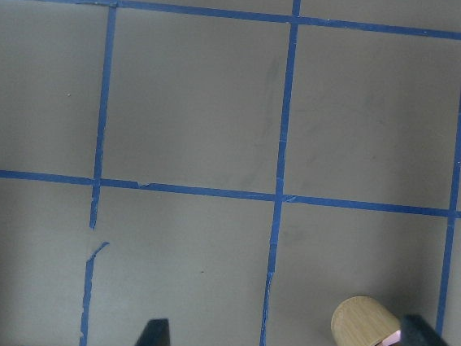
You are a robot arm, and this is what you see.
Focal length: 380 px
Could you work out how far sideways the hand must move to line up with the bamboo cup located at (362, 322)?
0.112 m to the right

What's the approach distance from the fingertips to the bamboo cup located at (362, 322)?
0.265 m

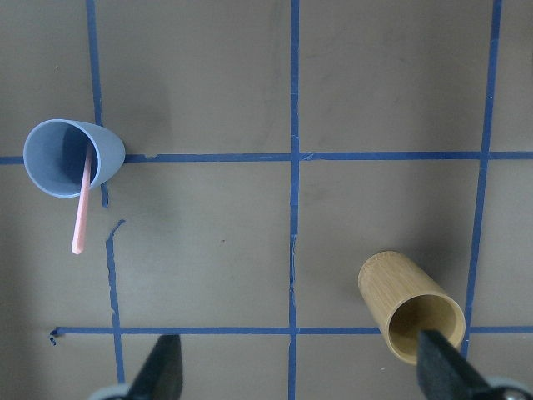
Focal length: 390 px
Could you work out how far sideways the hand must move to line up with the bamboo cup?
0.121 m to the right

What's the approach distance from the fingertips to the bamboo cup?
0.231 m

